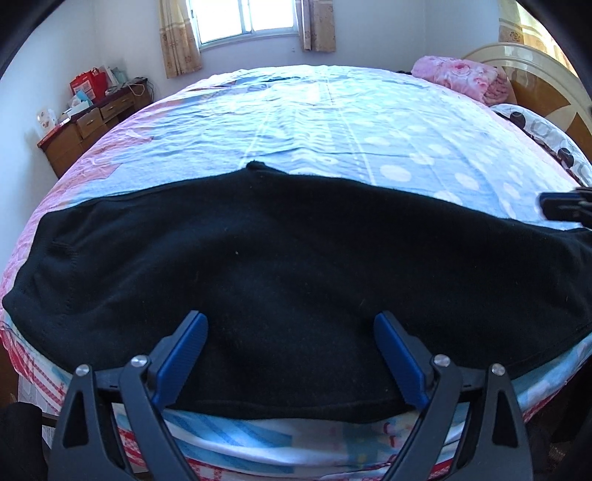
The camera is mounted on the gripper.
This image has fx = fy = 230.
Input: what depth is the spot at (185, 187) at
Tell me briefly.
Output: Somewhere near 15.4 cm.
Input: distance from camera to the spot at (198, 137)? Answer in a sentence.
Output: Its depth is about 27.7 cm.
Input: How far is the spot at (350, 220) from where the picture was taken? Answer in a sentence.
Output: Its depth is about 13.2 cm.
